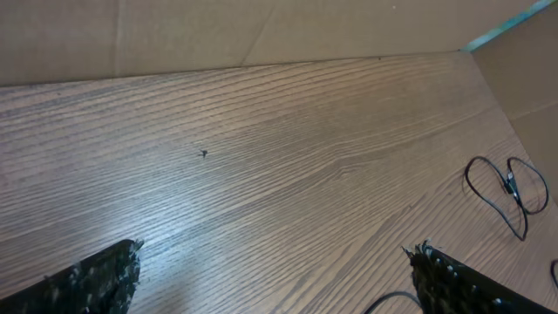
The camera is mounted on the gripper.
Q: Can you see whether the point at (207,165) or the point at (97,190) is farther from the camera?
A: The point at (207,165) sits farther back.
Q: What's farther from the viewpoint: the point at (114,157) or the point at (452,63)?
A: The point at (452,63), it's more distant.
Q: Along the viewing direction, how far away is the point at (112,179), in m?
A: 0.246 m.
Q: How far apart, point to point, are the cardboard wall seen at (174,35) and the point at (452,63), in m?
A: Close to 0.693 m.
